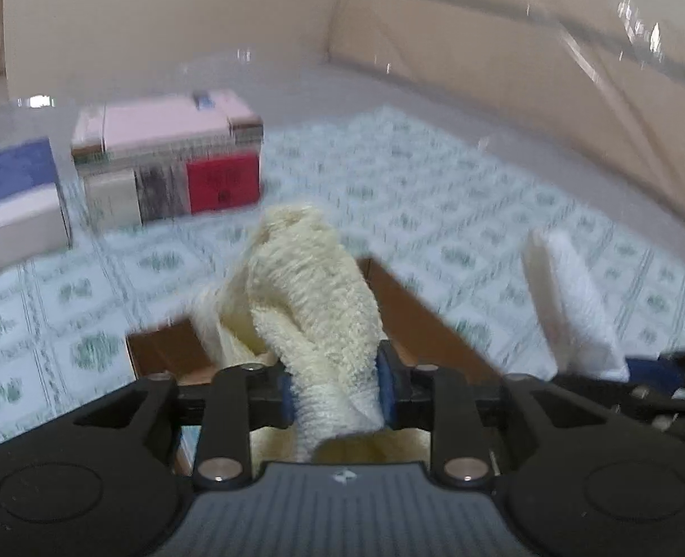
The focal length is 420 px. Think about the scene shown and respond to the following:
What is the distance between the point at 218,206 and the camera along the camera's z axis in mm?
495

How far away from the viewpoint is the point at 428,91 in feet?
3.818

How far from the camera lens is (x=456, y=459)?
6.4 centimetres

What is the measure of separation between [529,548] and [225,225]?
47.1cm

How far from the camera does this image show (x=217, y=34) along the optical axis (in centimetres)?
117.4

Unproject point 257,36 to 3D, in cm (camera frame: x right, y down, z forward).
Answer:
(-30.0, -83.3, 127.1)

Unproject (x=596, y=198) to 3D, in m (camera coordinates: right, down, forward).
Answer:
(0.517, -0.153, 0.732)

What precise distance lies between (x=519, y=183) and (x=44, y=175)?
755 millimetres

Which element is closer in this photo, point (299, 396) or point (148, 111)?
point (299, 396)

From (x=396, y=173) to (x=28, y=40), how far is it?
3.532 ft

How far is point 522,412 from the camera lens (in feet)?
0.255

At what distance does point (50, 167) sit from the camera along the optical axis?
43.0cm

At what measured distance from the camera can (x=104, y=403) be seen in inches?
3.15

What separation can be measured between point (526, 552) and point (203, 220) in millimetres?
486

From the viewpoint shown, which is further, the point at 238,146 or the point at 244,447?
the point at 238,146

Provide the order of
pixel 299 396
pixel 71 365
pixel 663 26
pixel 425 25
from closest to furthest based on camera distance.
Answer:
pixel 299 396, pixel 71 365, pixel 663 26, pixel 425 25

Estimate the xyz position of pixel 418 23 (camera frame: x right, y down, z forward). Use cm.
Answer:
(25.1, -82.6, 117.7)

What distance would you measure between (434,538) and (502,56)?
4.115ft

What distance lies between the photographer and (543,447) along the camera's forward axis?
0.064 m

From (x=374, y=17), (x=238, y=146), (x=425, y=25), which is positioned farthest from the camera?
(x=374, y=17)

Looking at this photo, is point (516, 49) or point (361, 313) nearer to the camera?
point (361, 313)

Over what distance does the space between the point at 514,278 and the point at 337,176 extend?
0.298 meters

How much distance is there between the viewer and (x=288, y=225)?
129 millimetres
